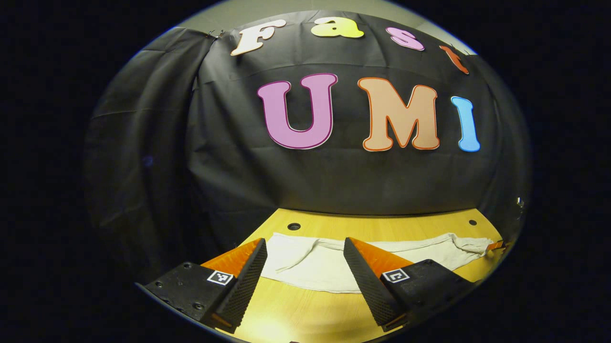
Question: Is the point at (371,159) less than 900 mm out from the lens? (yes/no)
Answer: yes

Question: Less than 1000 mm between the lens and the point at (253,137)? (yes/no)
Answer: yes

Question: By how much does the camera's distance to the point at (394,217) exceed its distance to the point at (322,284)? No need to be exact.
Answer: about 249 mm

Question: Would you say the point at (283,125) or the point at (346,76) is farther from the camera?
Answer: the point at (283,125)

